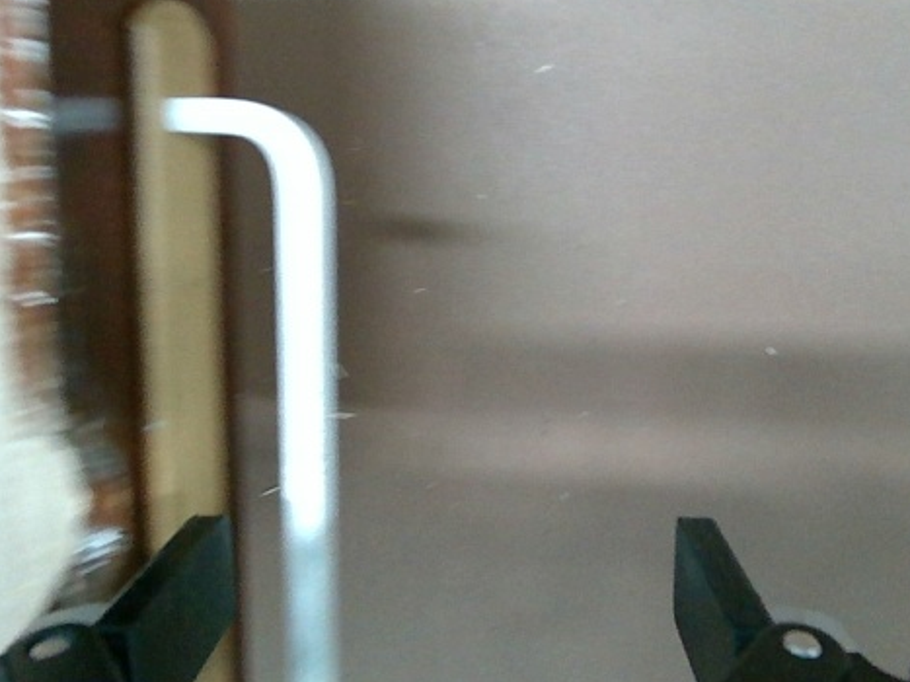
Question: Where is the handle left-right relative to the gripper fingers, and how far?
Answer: I'd say 35mm left.

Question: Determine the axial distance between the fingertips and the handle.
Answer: 13mm more.

